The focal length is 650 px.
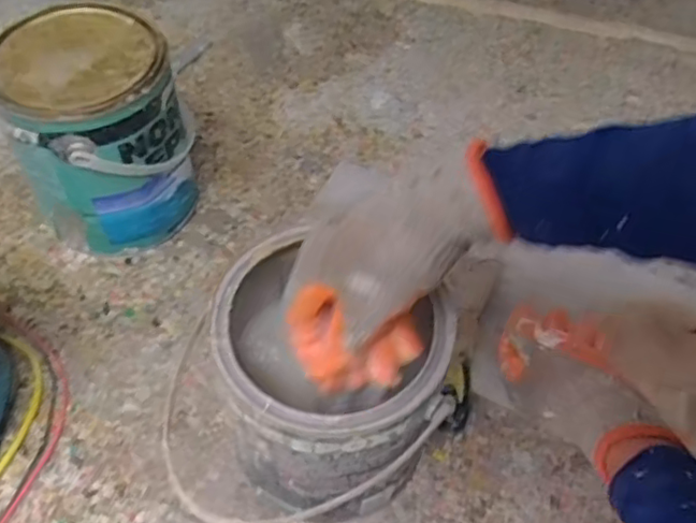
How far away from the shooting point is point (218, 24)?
964mm

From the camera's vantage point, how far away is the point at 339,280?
0.379 metres

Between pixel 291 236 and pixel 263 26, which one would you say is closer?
pixel 291 236

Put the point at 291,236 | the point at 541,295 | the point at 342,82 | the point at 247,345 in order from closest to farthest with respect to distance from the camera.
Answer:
the point at 291,236
the point at 247,345
the point at 541,295
the point at 342,82

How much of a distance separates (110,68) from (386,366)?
14.87 inches

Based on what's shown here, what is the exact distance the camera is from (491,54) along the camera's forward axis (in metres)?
0.942

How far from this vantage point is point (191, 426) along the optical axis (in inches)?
23.19

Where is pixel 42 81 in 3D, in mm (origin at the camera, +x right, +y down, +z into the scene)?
(-269, -159, 571)

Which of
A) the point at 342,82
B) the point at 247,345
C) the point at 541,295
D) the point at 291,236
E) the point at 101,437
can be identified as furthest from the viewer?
the point at 342,82

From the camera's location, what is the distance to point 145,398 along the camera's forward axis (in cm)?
60.2

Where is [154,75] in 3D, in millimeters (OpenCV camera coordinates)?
(-172, -166, 575)

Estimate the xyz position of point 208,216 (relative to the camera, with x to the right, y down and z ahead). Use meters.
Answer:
(-0.156, -0.051, 0.735)

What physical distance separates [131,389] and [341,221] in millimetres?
338

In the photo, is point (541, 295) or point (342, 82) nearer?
point (541, 295)

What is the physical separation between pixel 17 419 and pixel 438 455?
1.223ft

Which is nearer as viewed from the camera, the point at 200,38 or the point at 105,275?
the point at 105,275

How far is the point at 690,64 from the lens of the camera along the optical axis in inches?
37.25

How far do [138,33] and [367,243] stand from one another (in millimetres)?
385

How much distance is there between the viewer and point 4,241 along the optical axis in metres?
0.706

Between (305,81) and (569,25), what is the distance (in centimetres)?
43.7

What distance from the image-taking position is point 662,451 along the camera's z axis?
37.7 centimetres

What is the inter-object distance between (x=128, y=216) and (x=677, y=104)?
0.743m

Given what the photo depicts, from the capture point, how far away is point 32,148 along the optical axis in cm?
57.8
